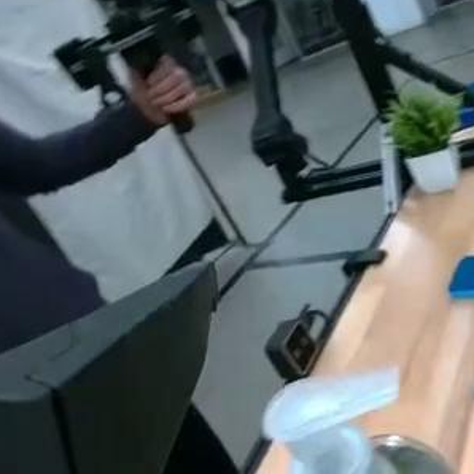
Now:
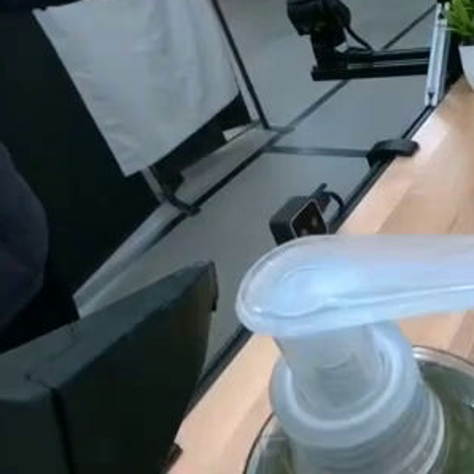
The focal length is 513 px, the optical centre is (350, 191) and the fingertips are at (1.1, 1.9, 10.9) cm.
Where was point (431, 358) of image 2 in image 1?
[403, 444]
